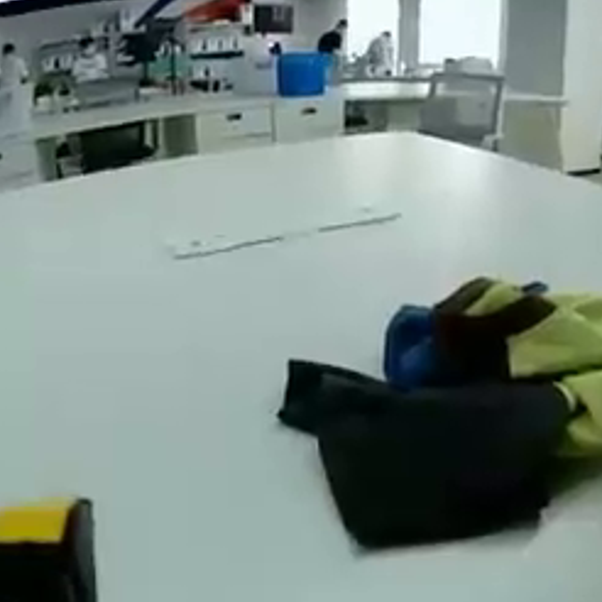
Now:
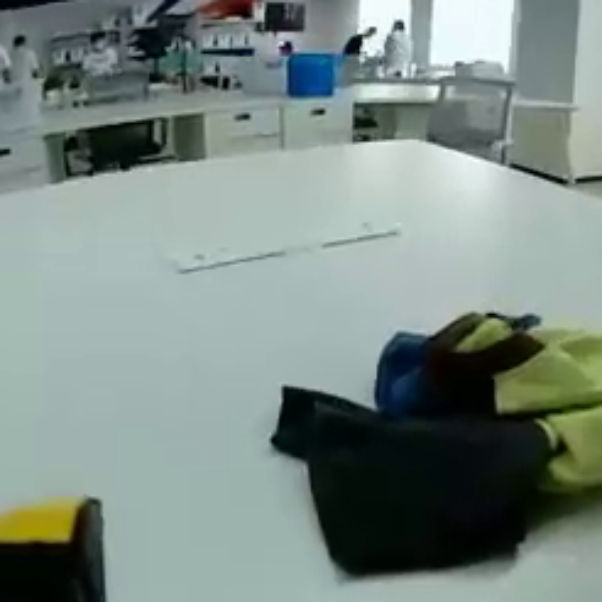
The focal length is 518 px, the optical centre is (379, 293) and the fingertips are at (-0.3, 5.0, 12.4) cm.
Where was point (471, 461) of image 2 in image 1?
[484, 427]
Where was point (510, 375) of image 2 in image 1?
[523, 337]
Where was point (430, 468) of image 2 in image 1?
[445, 434]
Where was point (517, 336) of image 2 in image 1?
[528, 298]
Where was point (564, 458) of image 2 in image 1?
[583, 420]
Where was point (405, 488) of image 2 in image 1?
[419, 456]
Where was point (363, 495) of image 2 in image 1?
[375, 468]
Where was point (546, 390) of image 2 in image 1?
[561, 351]
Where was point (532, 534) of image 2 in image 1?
[555, 500]
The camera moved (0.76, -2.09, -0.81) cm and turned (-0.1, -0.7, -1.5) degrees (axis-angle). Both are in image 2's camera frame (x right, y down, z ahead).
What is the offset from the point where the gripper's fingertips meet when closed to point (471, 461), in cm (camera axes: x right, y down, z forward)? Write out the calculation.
Match in image 1: (484, 427)
Lens distortion: too large to triangulate
Depth ≈ 27.1 cm
Right of the camera ≈ 5.1 cm
Down from the camera ≈ 9.2 cm
Offset = (right, down, depth) - fingertips = (5.1, 9.2, 27.1) - (-0.3, 5.0, 12.4) = (5.4, 4.2, 14.7) cm
Between the fingers? no
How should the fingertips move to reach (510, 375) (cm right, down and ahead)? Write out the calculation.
Match in image 1: (523, 337)
Lens distortion: small
Without the rotation = (523, 337) rotated by (0.1, 0.7, 1.5) degrees = (529, 340)
Parallax in y = 340 - 375 = -35 px
Pixels from centre = 340 - 293 = 47 px
Depth = (focal length × move down - pixels from centre × move ahead) / parallax = (518 × (-2.09) - 47 × (-0.81)) / (-35) = (-1082.62 - (-38.07)) / (-35) = -1044.55 / (-35) = 29.8 cm
Right of the camera ≈ 7.8 cm
Down from the camera ≈ 4.8 cm
Offset = (right, down, depth) - fingertips = (7.8, 4.8, 29.8) - (-0.3, 5.0, 12.4) = (8.1, -0.2, 17.4) cm
Between the fingers? no
